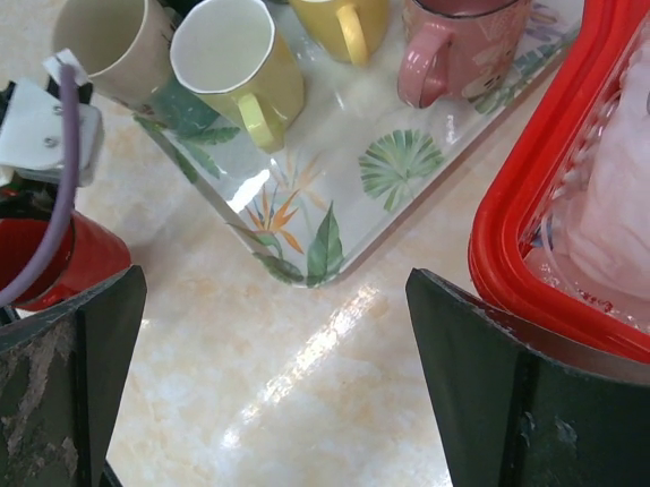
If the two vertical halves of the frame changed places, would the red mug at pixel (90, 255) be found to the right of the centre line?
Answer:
yes
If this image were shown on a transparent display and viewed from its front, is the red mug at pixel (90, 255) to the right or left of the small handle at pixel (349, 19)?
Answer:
left
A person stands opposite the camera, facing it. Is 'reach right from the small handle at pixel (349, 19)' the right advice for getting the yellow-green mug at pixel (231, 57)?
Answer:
yes
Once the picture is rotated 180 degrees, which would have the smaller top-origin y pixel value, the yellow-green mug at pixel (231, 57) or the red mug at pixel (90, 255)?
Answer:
the red mug
